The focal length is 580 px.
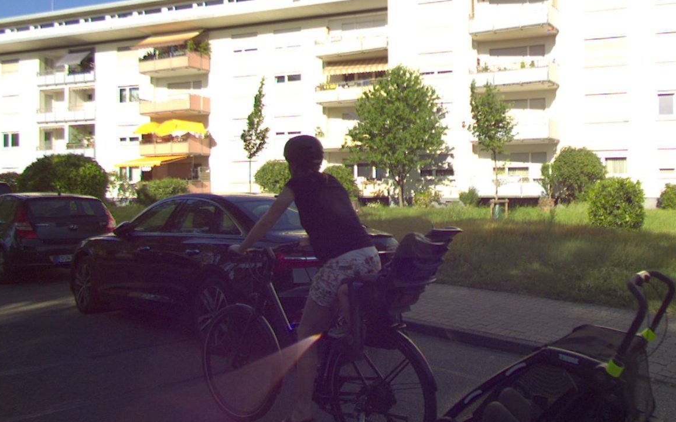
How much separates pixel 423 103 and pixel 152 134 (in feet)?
66.0

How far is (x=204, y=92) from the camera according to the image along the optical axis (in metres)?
41.2

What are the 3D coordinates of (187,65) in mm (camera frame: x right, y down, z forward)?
(-9619, -9280, 39204)

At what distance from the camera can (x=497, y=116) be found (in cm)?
1859

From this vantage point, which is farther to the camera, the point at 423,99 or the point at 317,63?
the point at 317,63

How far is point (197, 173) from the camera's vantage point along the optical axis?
41.7 m

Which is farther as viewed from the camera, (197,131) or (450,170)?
(197,131)

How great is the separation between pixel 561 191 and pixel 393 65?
458 inches

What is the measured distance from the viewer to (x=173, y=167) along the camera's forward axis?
3947cm

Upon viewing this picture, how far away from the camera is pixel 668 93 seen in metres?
26.0

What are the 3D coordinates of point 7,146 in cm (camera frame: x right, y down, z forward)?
(-2635, -526, 5115)

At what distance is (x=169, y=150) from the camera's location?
40409 millimetres

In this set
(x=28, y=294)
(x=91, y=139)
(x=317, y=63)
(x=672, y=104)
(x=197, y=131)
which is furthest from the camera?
(x=91, y=139)

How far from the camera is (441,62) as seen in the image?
31.3 metres

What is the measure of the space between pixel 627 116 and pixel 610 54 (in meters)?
3.16

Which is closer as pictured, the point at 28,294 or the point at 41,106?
the point at 28,294

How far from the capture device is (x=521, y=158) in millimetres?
29666

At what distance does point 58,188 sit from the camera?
88.1 ft

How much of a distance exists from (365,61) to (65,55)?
2514 centimetres

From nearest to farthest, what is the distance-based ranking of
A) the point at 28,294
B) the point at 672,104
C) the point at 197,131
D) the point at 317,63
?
1. the point at 28,294
2. the point at 672,104
3. the point at 317,63
4. the point at 197,131

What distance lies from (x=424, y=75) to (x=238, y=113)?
13.7 meters

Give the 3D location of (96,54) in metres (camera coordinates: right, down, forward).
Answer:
(-17.53, -11.35, 45.28)

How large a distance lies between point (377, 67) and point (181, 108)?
49.3 feet
